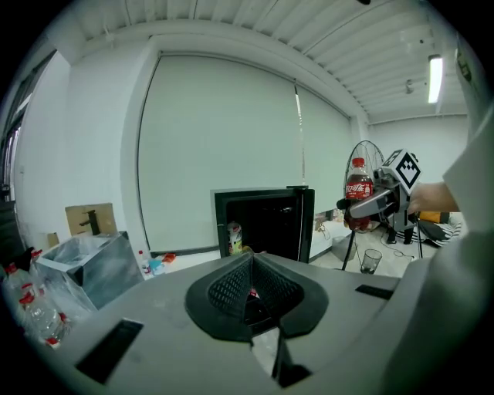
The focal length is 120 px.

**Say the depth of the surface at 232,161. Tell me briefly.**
Roughly 102.1 cm from the viewpoint.

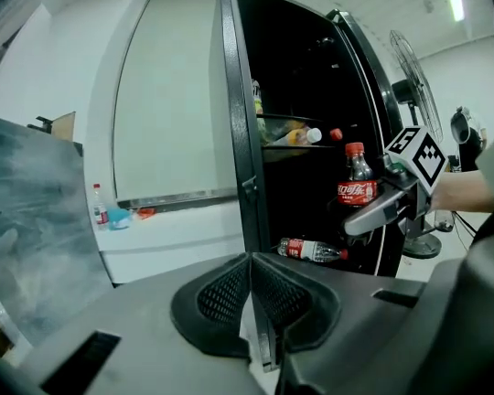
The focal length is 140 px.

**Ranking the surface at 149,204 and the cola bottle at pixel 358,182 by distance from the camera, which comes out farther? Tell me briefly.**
I think the surface at 149,204.

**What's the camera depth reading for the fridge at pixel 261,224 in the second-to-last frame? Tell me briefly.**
Its depth is about 75.1 cm.

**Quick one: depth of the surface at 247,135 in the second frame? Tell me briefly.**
About 15.8 cm.

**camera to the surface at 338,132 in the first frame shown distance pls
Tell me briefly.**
Depth: 169.9 cm.

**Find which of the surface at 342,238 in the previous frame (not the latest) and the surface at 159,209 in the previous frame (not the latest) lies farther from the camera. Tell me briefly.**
The surface at 342,238 in the previous frame (not the latest) sits farther back.

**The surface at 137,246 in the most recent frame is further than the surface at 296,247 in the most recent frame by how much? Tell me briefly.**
The surface at 137,246 in the most recent frame is 9.6 cm farther back.

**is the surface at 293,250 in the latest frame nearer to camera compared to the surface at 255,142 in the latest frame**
No.

